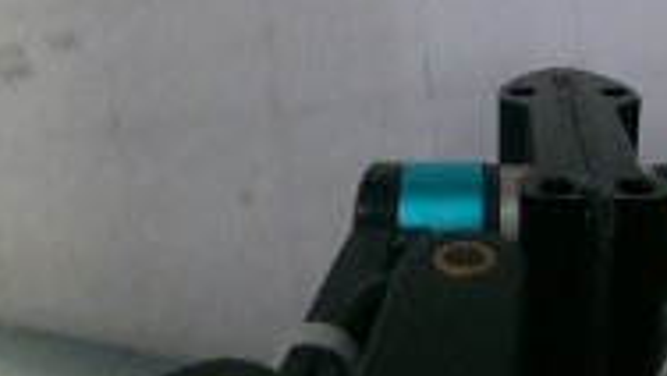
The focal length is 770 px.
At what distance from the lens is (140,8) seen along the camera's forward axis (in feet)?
0.399

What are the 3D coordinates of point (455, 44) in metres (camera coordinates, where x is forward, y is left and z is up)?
(0.117, -0.019, 0.022)

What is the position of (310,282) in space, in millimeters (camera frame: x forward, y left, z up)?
(124, 3, -14)

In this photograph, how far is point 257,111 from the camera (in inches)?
4.79

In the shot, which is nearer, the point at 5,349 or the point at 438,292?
the point at 438,292

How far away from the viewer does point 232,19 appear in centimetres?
12.0

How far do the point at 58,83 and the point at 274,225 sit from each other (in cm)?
3.9

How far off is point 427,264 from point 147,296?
2.92 inches

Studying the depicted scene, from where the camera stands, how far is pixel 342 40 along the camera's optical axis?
11.9cm

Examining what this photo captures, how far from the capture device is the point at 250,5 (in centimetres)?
12.0

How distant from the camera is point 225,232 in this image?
0.125 m

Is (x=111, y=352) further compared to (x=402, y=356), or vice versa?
(x=111, y=352)

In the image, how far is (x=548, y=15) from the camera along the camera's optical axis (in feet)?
0.378

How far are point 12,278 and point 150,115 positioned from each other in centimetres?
3.2

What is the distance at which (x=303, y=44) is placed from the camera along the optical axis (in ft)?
0.393

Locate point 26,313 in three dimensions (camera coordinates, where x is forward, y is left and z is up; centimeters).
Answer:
(12.9, 4.5, -1.8)

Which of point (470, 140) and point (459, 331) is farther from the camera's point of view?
point (470, 140)

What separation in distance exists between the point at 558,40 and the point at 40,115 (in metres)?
0.080

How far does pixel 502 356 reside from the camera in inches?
2.01
